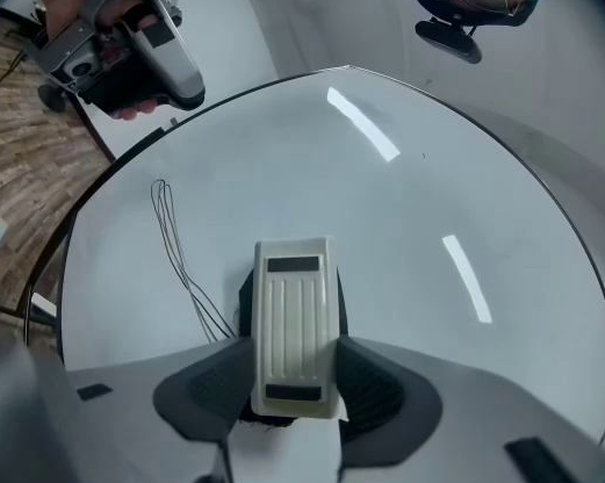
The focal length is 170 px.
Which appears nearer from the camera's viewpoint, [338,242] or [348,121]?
[338,242]

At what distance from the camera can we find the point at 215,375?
6.1cm

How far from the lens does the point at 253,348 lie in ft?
0.324

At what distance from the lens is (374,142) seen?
211mm

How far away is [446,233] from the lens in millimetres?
142

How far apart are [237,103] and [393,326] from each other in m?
0.475

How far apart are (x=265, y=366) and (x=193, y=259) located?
11.7 centimetres

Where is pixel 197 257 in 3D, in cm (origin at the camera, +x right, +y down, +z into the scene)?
(-10.0, 1.4, 15.2)

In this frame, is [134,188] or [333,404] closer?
[333,404]

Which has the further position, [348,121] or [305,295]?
[348,121]

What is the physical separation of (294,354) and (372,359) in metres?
0.049

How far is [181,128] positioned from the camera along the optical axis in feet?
1.016

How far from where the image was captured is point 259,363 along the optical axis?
0.317ft

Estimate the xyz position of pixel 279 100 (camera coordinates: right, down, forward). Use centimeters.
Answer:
(-4.3, -28.5, 30.4)

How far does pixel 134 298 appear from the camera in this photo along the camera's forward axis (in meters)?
0.136

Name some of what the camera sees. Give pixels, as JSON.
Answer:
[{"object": "board", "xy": [465, 189]}]

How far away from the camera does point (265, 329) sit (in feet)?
0.342

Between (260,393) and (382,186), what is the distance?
20.9 centimetres
